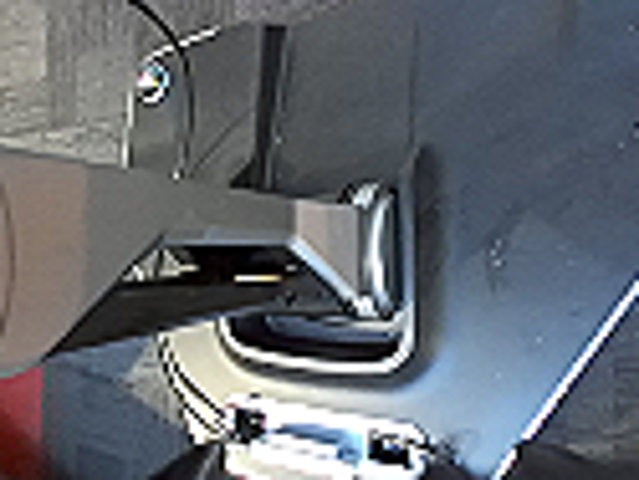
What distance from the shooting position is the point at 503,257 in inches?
15.96

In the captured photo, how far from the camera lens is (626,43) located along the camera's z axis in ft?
1.278

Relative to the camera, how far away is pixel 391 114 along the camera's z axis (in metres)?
0.501

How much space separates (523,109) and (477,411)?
27.3cm

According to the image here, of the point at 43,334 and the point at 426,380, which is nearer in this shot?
the point at 43,334

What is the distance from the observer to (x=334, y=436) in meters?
0.446

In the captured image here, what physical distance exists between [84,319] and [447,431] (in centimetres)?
33.9

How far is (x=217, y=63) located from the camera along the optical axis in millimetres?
589

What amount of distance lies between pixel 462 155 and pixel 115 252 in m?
0.349

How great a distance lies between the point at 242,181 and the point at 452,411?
33.7 cm

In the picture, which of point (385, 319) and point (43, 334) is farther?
point (385, 319)

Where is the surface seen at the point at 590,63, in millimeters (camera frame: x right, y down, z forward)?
(234, -153, 399)

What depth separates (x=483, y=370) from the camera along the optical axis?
0.399 metres

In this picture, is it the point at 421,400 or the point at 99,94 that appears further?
the point at 99,94

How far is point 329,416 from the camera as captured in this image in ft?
1.477

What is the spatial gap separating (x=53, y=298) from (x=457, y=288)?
34.4 centimetres

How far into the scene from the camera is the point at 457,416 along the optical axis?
1.320 feet

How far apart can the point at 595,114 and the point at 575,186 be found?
0.208 feet

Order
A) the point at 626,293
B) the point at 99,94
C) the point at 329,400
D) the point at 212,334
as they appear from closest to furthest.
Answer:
the point at 626,293 → the point at 329,400 → the point at 212,334 → the point at 99,94

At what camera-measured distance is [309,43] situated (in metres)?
0.581

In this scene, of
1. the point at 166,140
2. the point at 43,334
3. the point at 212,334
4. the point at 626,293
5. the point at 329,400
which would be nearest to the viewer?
the point at 43,334

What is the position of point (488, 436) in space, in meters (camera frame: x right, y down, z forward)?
(0.145, 0.170, 0.391)

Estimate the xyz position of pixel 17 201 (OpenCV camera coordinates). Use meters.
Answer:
(-0.101, -0.013, 0.143)
